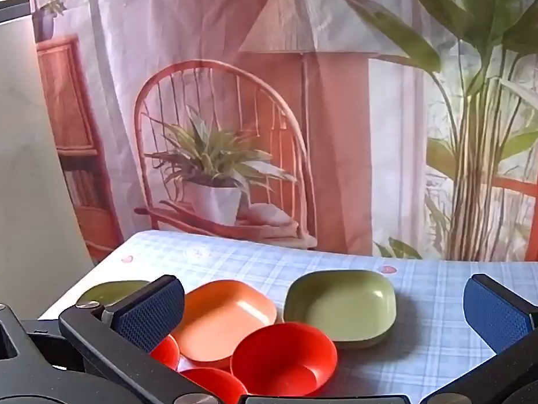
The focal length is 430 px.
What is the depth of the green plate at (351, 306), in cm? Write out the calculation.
True size ~ 14.9 cm
Opposite edges: (283, 309), (395, 309)
Apparent size = 395 - 283 = 112 px
Depth = focal length * true size / apparent size = 430 * 14.9 / 112 = 57.2 cm
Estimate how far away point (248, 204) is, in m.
0.852
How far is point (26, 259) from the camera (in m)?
1.112
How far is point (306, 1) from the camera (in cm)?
65.0
